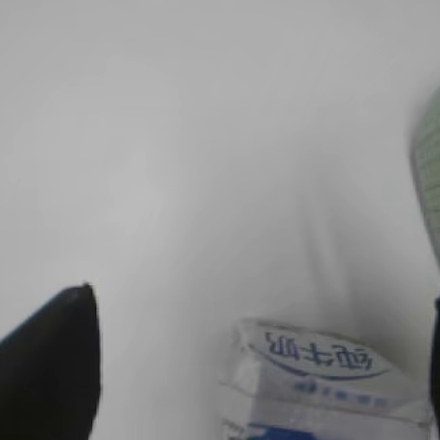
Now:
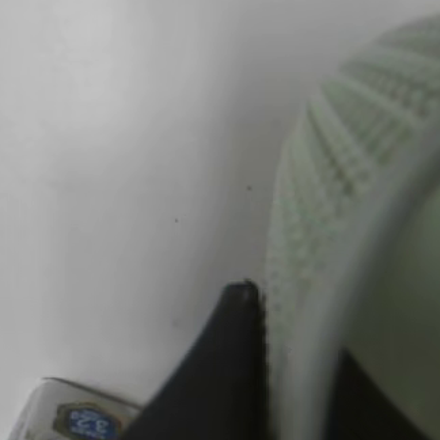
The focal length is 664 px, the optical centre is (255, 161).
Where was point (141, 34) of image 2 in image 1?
[252, 84]
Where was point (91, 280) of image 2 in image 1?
[257, 242]
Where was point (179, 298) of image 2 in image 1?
[315, 241]
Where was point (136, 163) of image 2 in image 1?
[267, 160]
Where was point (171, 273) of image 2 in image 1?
[306, 226]
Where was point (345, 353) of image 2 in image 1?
on the gripper
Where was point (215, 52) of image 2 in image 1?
[296, 84]
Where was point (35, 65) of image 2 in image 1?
[196, 116]
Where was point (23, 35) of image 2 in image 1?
[186, 101]
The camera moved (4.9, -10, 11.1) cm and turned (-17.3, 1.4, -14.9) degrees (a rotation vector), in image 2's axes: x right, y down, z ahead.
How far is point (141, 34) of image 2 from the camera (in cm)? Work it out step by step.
Same point in image 1: (252, 84)
Lens distortion: small
Without the rotation = (252, 84) rotated by (17.3, -1.4, 14.9) degrees = (284, -131)
Shift in y = -131 - 34 = -165 px
Pixels from centre = -131 - 161 = -292 px
Depth = (focal length · move down - pixels from centre · move ahead) / shift = (664 · (-10) - (-292) · 11.1) / (-165) = (-6640 - (-3241.2)) / (-165) = -3398.8 / (-165) = 20.6 cm
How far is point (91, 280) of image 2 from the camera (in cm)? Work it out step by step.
Same point in image 1: (257, 242)
Lens distortion: small
Without the rotation = (257, 242) rotated by (17.3, -1.4, 14.9) degrees = (246, 38)
Shift in y = 38 - 280 = -242 px
Pixels from centre = 38 - 161 = -123 px
Depth = (focal length · move down - pixels from centre · move ahead) / shift = (664 · (-10) - (-123) · 11.1) / (-242) = (-6640 - (-1365.3)) / (-242) = -5274.7 / (-242) = 21.8 cm
